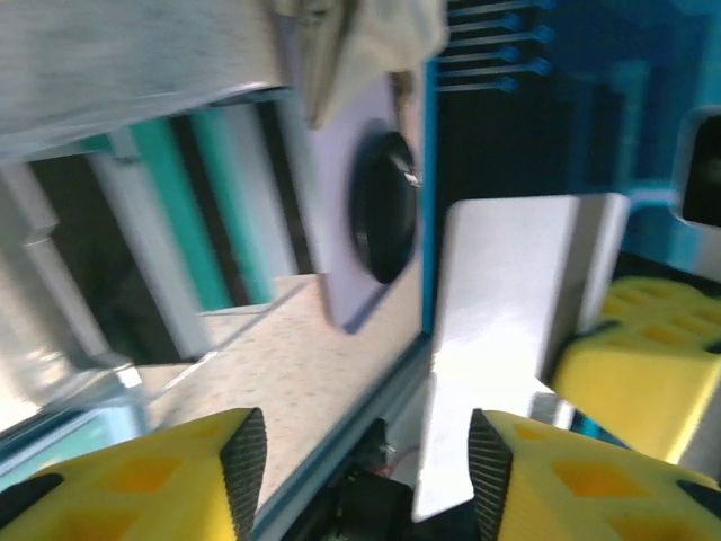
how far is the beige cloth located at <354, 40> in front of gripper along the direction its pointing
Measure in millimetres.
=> 251
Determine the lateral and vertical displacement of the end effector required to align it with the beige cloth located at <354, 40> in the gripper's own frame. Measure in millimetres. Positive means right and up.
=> [-10, 77]
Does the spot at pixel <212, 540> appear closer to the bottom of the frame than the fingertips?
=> yes
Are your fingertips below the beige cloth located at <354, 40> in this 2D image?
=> yes
